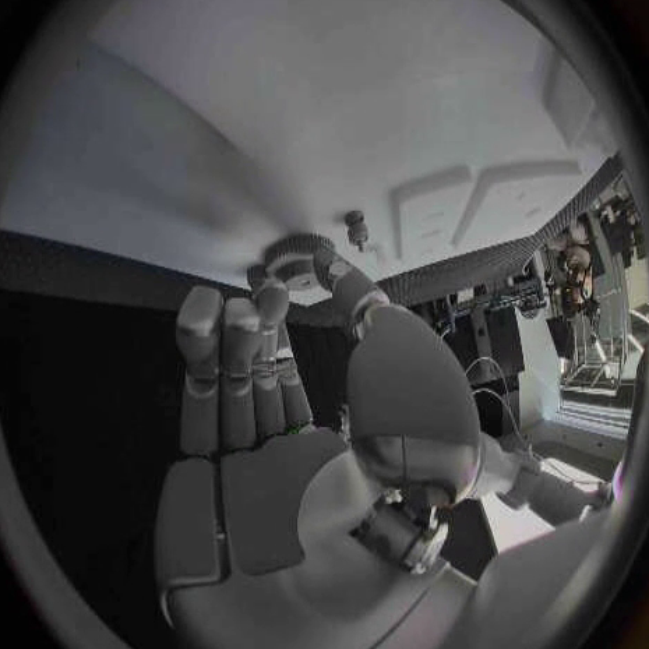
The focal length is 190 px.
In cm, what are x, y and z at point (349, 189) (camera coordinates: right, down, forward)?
(1.5, -6.1, 9.5)

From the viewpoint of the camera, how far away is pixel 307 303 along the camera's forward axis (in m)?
0.315

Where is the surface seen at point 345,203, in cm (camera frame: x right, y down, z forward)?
(1.3, -5.9, 10.5)

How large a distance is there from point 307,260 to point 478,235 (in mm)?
189

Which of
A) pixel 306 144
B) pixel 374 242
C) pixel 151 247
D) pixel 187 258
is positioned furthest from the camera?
pixel 374 242

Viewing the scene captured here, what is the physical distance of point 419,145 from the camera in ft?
0.226

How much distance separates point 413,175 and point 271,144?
7.8 centimetres

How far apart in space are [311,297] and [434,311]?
1222mm

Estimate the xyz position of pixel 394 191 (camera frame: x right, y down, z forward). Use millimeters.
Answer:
(44, -65, 101)

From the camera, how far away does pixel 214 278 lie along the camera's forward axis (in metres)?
0.154

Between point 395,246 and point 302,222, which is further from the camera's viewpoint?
point 395,246

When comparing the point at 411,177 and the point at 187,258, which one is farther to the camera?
the point at 187,258

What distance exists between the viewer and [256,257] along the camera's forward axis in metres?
0.143

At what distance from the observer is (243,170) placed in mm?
68

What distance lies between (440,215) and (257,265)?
0.153 m

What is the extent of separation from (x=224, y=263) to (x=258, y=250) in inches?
1.26

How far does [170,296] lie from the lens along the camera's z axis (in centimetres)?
16.5

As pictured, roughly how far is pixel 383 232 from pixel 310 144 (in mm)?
95

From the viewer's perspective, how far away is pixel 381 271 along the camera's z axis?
234 millimetres

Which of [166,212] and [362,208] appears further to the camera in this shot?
[362,208]

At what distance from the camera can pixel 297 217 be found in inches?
4.30

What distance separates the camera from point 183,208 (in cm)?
7.4

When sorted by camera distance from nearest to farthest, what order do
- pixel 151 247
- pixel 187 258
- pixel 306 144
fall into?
pixel 306 144 → pixel 151 247 → pixel 187 258
